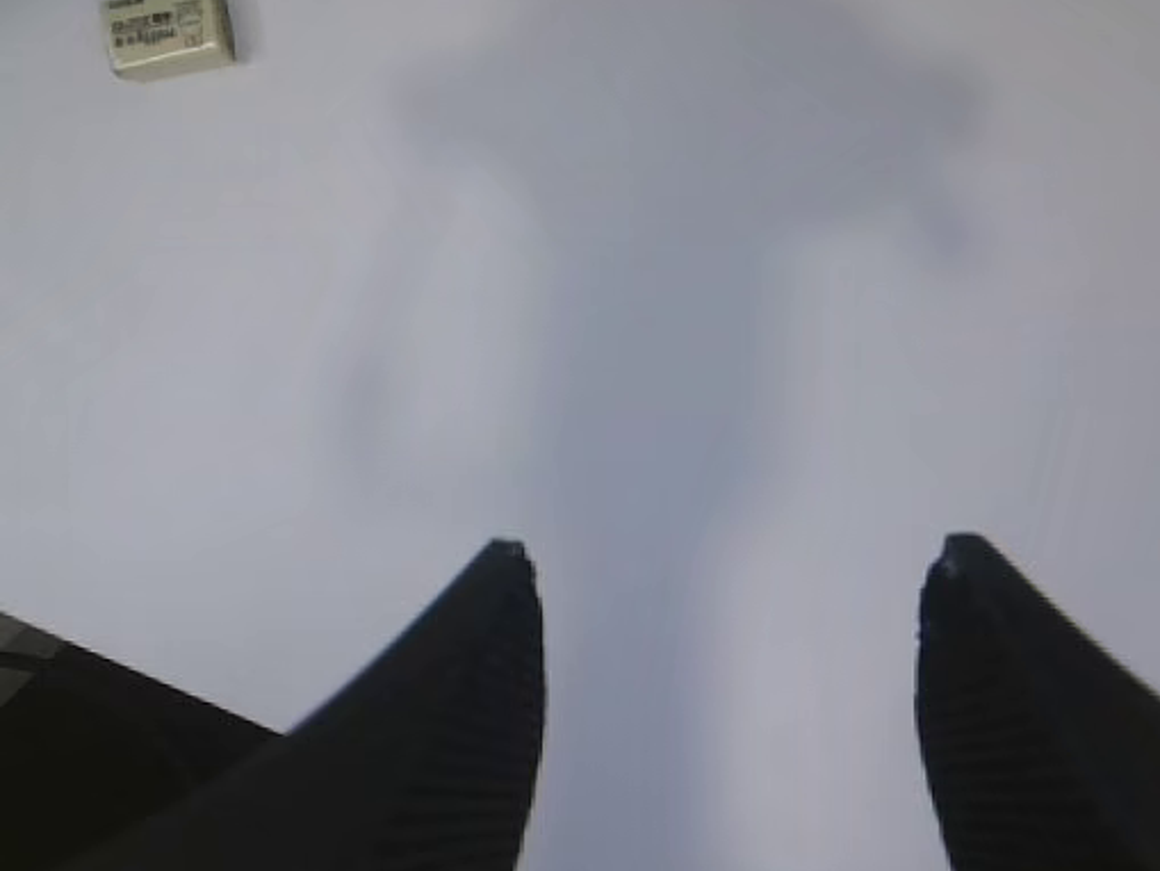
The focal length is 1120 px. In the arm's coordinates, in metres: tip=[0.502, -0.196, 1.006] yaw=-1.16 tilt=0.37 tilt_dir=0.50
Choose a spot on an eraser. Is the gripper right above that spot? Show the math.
Eraser: at (167, 30)
Spot straight below the gripper: (731, 377)
Error right in the picture ≈ -0.163 m
Error up in the picture ≈ 0.102 m
Picture right, in the arm's axes = (cos(yaw), sin(yaw)) = (cos(-1.16), sin(-1.16)) = (0.399, -0.917)
Picture up, in the arm's axes = (-sin(yaw), cos(yaw)) = (0.917, 0.399)
Move = error right × picture right + error up × picture up = -0.163 × (0.399, -0.917) + 0.102 × (0.917, 0.399) = (0.028, 0.190) m
Goal = tip + move = (0.502, -0.196) + (0.028, 0.190) = (0.530, -0.006) m
Distance to move = √(0.028² + 0.190²) = 0.192 m
Lined up (within 0.02 m)? 0.192 ≥ 0.02, so no
